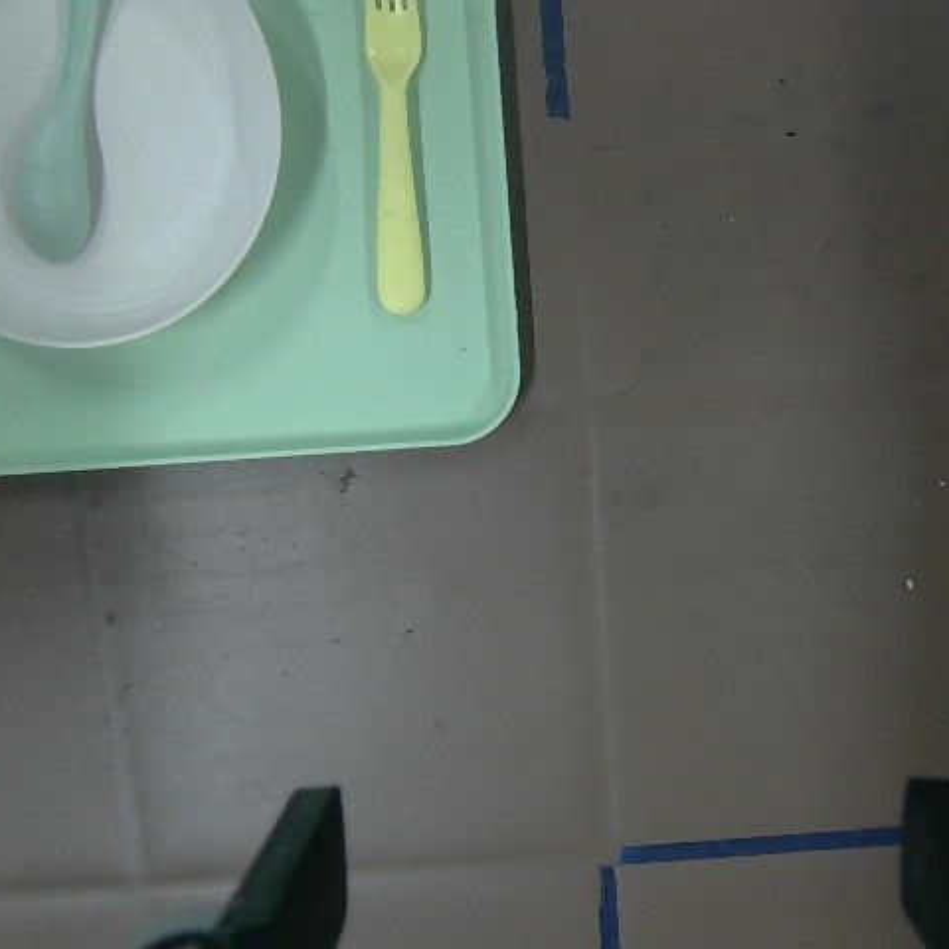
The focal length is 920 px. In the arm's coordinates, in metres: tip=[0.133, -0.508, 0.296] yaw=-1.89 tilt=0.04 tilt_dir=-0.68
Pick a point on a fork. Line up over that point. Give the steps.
Fork: at (402, 48)
Going straight down, the gripper lands at: (572, 552)
Error right in the image: about -0.073 m
Error up in the image: about 0.236 m
Image right, in the arm's axes = (cos(yaw), sin(yaw)) = (cos(-1.89), sin(-1.89)) = (-0.314, -0.949)
Image up, in the arm's axes = (-sin(yaw), cos(yaw)) = (0.949, -0.314)
Move = error right * image right + error up * image up = -0.073 * (-0.314, -0.949) + 0.236 * (0.949, -0.314) = (0.247, -0.005) m
Goal = tip + move = (0.133, -0.508) + (0.247, -0.005) = (0.380, -0.513) m
Length of the move = sqrt(0.247^2 + (-0.005)^2) = 0.247 m
Lined up already (within 0.02 m)? 0.247 >= 0.02, so no
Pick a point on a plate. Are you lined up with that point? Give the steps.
Plate: at (186, 87)
Going straight down, the gripper lands at: (572, 552)
Error right in the image: about -0.172 m
Error up in the image: about 0.220 m
Image right, in the arm's axes = (cos(yaw), sin(yaw)) = (cos(-1.89), sin(-1.89)) = (-0.314, -0.949)
Image up, in the arm's axes = (-sin(yaw), cos(yaw)) = (0.949, -0.314)
Move = error right * image right + error up * image up = -0.172 * (-0.314, -0.949) + 0.220 * (0.949, -0.314) = (0.263, 0.094) m
Goal = tip + move = (0.133, -0.508) + (0.263, 0.094) = (0.396, -0.414) m
Length of the move = sqrt(0.263^2 + 0.094^2) = 0.279 m
Lined up (within 0.02 m)? 0.279 >= 0.02, so no
